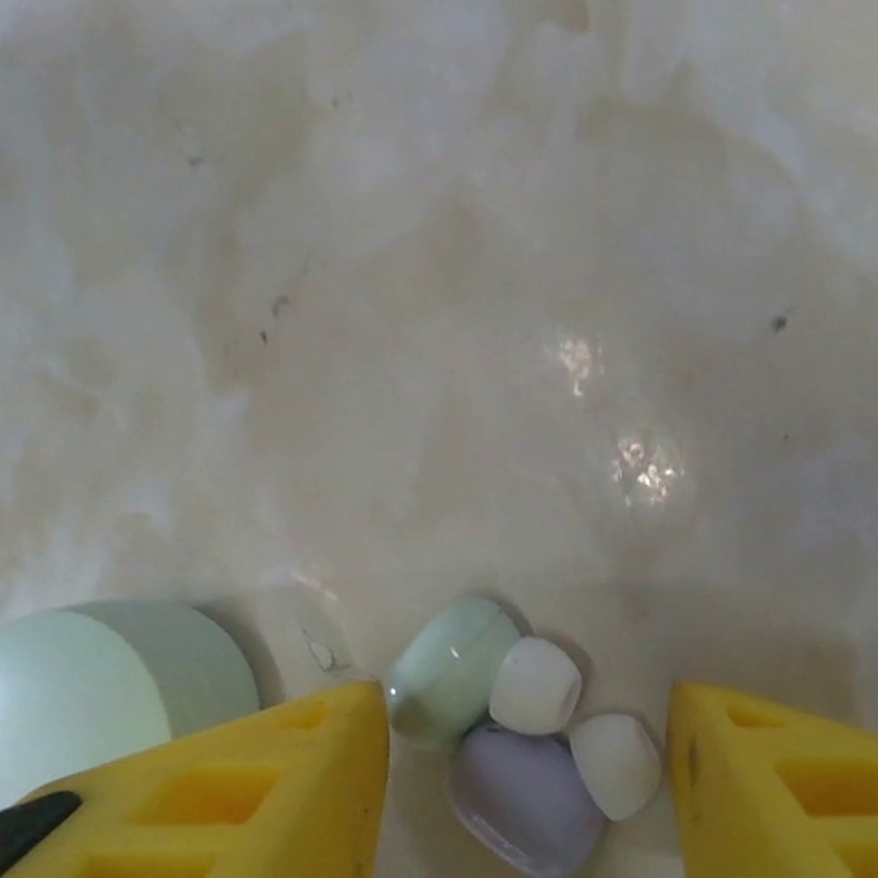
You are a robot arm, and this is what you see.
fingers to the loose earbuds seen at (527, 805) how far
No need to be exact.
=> 1 centimetre
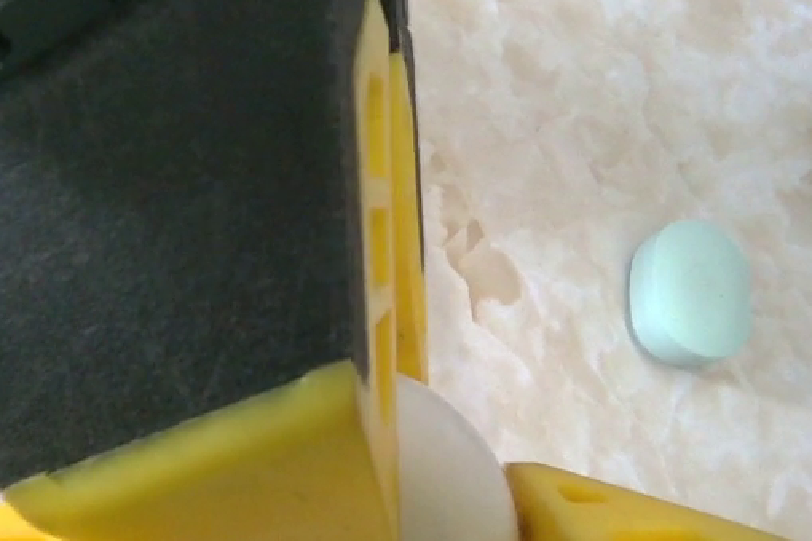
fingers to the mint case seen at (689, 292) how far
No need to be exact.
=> 21 centimetres
